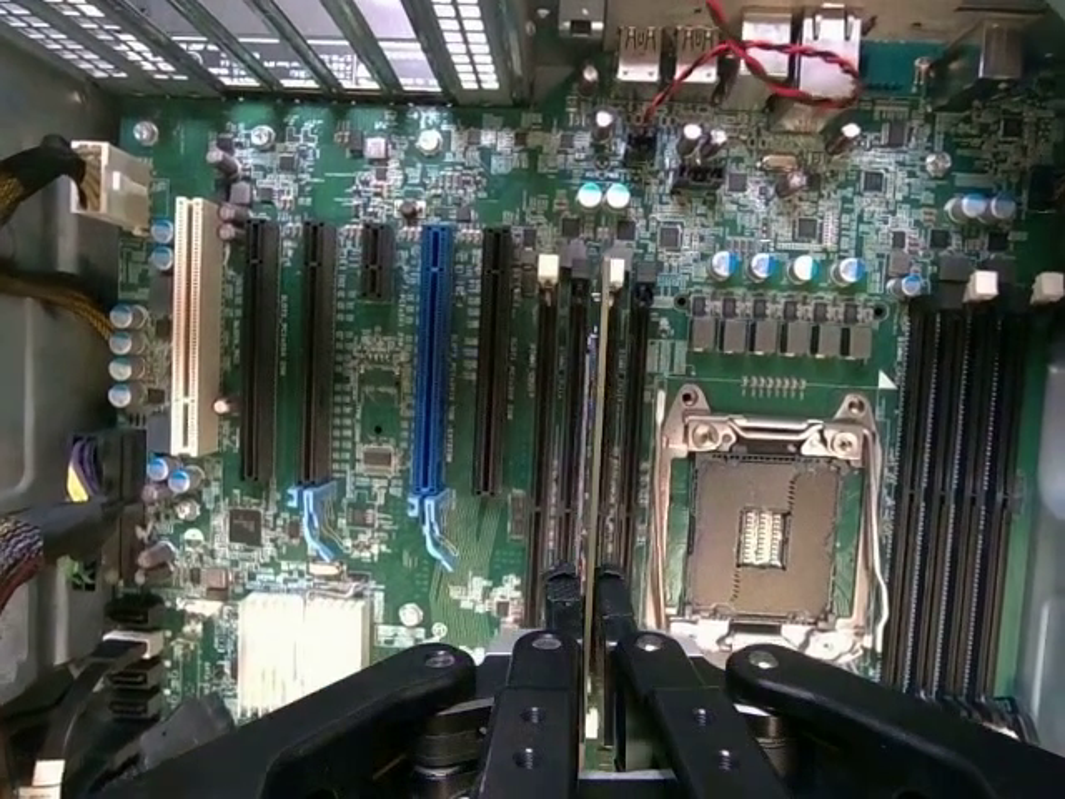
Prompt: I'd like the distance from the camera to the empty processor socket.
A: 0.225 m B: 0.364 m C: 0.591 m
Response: A

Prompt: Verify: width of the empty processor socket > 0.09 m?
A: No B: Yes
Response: A

